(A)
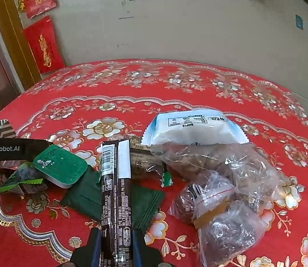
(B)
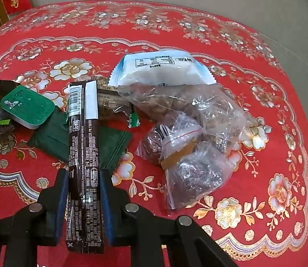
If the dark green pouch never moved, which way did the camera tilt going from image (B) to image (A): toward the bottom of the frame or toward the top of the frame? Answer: toward the top of the frame
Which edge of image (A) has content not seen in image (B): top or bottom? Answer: top
